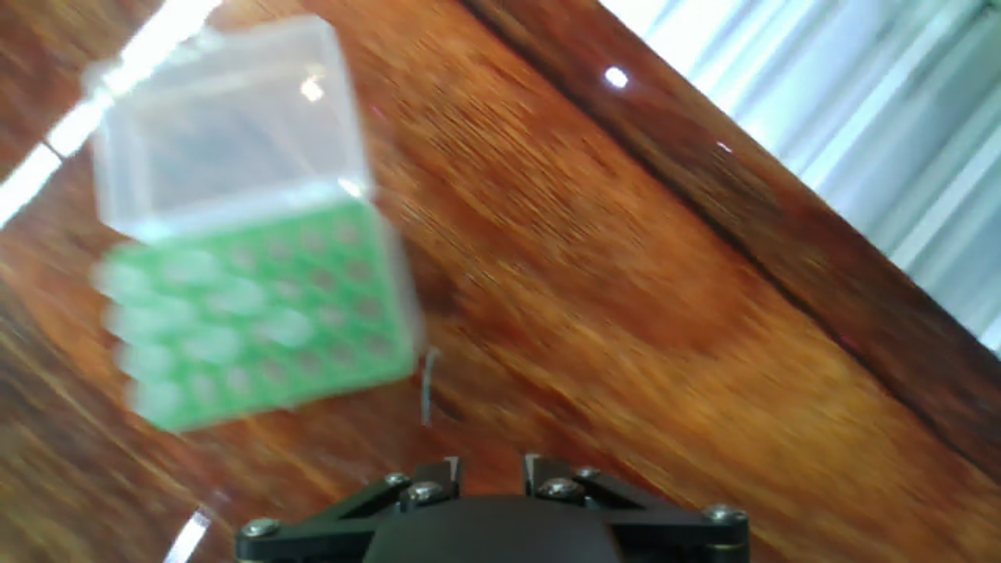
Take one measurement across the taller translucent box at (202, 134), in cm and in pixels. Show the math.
True span ≈ 17.3 cm
Endpoints: (96, 157), (353, 104)
Span in the image = sqrt((353 - 96)^2 + (157 - 104)^2) = 262 px
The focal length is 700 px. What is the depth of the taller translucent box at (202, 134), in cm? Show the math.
Distance = focal length * true span / span in the image = 700 * 17.3 / 262 = 46.2 cm
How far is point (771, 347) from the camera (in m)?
0.473
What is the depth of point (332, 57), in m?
0.472
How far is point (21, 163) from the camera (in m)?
0.470
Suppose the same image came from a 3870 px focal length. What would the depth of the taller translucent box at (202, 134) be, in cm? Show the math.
Distance = focal length * true span / span in the image = 3870 * 17.3 / 262 = 255.5 cm
